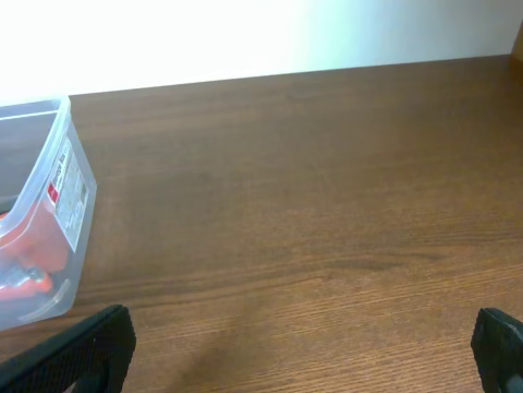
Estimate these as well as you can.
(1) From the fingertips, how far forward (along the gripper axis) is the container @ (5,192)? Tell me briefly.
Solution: 24.6cm forward.
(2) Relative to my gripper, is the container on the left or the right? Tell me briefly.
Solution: Pretty sure it's left.
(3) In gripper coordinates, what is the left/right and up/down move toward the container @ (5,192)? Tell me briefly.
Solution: The gripper should go 29.8cm left and 7.2cm down.
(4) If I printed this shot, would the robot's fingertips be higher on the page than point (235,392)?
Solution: Yes.
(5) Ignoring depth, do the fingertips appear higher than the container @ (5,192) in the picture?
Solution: No.
